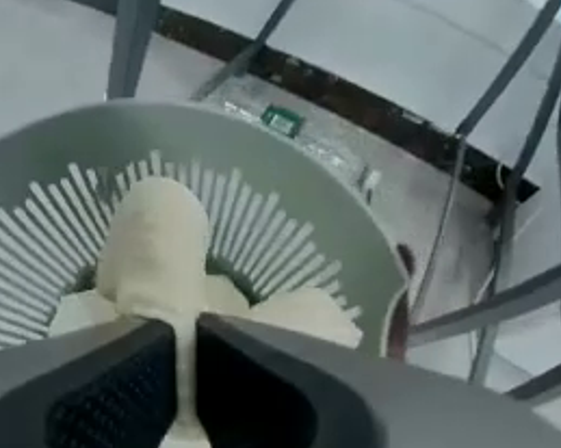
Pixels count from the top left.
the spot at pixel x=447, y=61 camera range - 524 mm.
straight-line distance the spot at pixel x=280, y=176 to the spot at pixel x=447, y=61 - 458 mm.
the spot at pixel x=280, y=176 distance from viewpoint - 267 mm.
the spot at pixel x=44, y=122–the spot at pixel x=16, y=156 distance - 39 mm.
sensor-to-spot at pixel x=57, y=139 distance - 219 mm.
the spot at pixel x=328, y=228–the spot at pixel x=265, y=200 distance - 59 mm.
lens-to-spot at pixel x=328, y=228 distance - 269 mm.
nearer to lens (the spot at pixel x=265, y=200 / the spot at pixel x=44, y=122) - The spot at pixel x=44, y=122.
